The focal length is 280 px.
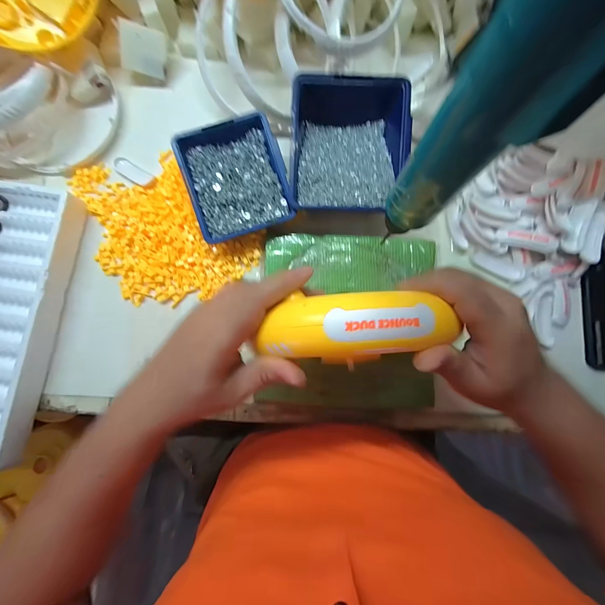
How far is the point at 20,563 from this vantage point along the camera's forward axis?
0.685 ft

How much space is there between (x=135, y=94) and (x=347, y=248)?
38.4cm

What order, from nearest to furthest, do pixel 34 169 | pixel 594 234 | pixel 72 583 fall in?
pixel 72 583, pixel 594 234, pixel 34 169

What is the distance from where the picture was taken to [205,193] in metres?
0.352

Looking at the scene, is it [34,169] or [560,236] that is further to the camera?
[34,169]

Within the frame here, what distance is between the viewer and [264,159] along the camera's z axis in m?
0.365

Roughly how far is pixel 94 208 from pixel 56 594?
0.402m

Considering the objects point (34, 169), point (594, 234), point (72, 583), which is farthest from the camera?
point (34, 169)

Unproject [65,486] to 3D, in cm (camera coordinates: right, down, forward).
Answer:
(-18.1, 14.0, 22.2)

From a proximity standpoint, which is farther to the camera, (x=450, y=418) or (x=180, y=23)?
(x=180, y=23)

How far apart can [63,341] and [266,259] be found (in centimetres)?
29.1

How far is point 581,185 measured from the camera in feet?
1.142

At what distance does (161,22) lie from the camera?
0.384 meters

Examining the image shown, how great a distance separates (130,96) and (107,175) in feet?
0.404

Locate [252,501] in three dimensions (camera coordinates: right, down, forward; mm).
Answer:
(-48, 188, 277)

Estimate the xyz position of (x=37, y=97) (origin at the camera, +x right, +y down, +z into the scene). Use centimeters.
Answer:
(-35.4, -27.4, 36.9)

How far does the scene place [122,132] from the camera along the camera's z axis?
1.339 ft

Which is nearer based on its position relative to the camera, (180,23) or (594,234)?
(594,234)

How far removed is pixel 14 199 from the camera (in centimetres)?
37.3

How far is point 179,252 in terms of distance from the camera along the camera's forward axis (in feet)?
1.242

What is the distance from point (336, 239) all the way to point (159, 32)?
0.377 m

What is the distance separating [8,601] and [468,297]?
1.237 ft

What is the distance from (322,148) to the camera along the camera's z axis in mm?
376
